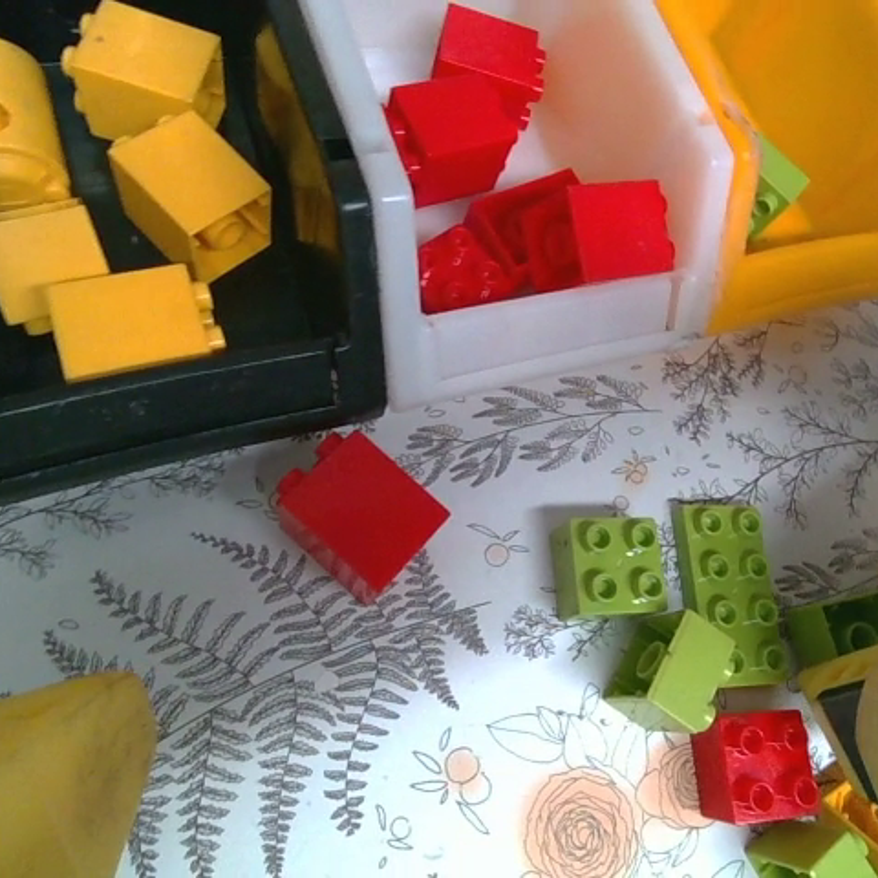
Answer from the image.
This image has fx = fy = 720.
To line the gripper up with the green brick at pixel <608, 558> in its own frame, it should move 3.6 cm right and 6.4 cm down.
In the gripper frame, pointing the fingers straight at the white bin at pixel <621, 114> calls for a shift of 4.5 cm right and 6.6 cm up.
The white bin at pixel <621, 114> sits 22.8 cm from the gripper's fingertips.
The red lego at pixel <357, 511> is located 11.7 cm from the end effector's fingertips.
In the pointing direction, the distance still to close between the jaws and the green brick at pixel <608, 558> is 12.3 cm.
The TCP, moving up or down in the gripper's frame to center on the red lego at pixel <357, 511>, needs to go 3.5 cm down.
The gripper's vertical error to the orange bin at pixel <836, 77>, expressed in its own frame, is 8.0 cm up.
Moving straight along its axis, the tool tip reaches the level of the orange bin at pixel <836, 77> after 27.9 cm.
